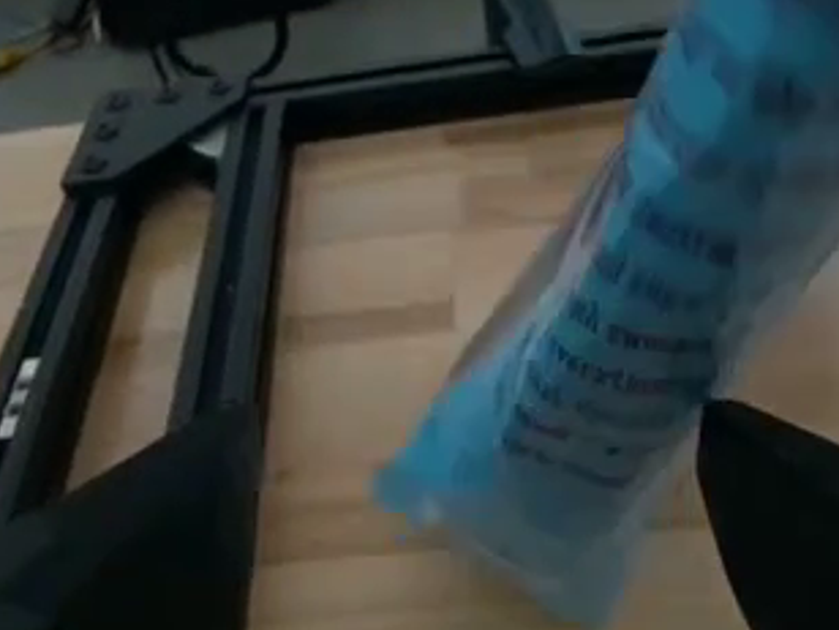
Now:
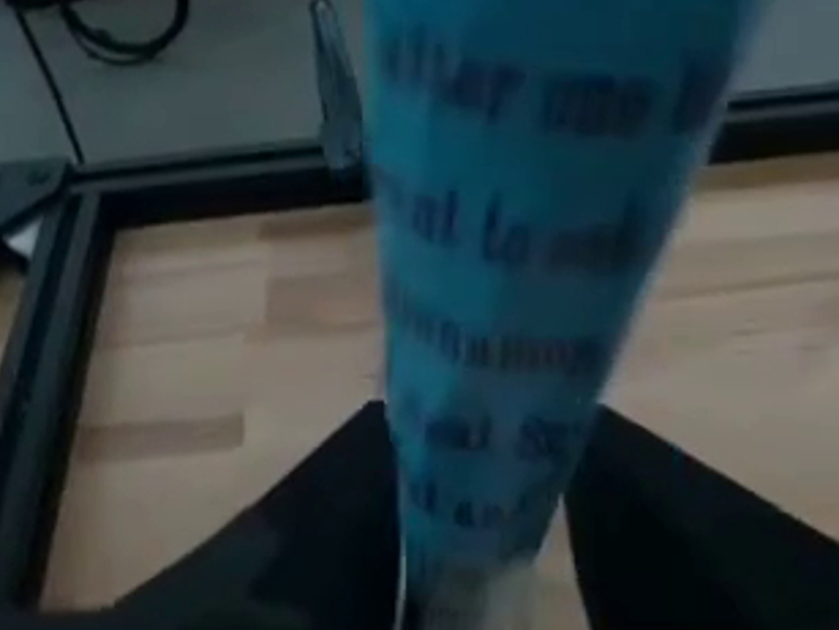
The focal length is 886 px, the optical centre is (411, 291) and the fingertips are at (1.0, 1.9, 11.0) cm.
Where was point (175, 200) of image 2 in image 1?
[358, 109]
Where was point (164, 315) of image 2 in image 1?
[356, 215]
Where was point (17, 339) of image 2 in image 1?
[217, 232]
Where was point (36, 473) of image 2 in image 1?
[252, 346]
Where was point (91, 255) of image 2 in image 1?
[280, 158]
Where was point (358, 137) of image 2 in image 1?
[554, 32]
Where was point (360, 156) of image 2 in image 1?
[559, 48]
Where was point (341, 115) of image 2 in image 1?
[531, 16]
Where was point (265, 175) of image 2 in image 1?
[451, 79]
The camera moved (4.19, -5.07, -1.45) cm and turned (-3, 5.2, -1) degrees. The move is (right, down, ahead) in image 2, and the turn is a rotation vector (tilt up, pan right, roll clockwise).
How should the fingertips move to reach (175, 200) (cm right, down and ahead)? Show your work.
Match in image 1: (358, 109)
Lens distortion: small
With the camera's turn undone = (358, 109) rotated by (3, -5.2, 1) degrees = (279, 56)
Parallax in y = 56 − 200 = -144 px
Pixels from centre = 56 − 291 = -235 px
Depth = (focal length × move down − pixels from centre × move ahead) / parallax = (886 × (-5.07) − (-235) × (-1.45)) / (-144) = (-4492.02 − 340.75) / (-144) = -4832.77 / (-144) = 33.6 cm
Right of the camera = (x − centre x) × depth / focal length = (175 − 411) × 33.6 / 886 = -8.9 cm
Down from the camera = (y − centre y) × depth / focal length = (200 − 291) × 33.6 / 886 = -3.5 cm
From the fingertips = (right, down, depth) − fingertips = (-8.9, -3.5, 33.6) − (1.0, 1.9, 11.0) = (-9.9, -5.4, 22.6) cm
Would the fingertips close on that exact spot? no
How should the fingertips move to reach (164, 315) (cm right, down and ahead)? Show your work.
Match in image 1: (356, 215)
Lens distortion: small
With the camera's turn undone = (356, 215) rotated by (3, -5.2, 1) degrees = (276, 165)
Parallax in y = 165 − 315 = -150 px
Pixels from centre = 165 − 291 = -126 px
Depth = (focal length × move down − pixels from centre × move ahead) / parallax = (886 × (-5.07) − (-126) × (-1.45)) / (-150) = (-4492.02 − 182.7) / (-150) = -4674.72 / (-150) = 31.2 cm
Right of the camera = (x − centre x) × depth / focal length = (164 − 411) × 31.2 / 886 = -8.7 cm
Down from the camera = (y − centre y) × depth / focal length = (315 − 291) × 31.2 / 886 = 0.8 cm
From the fingertips = (right, down, depth) − fingertips = (-8.7, 0.8, 31.2) − (1.0, 1.9, 11.0) = (-9.7, -1.1, 20.2) cm
Would the fingertips close on that exact spot? no
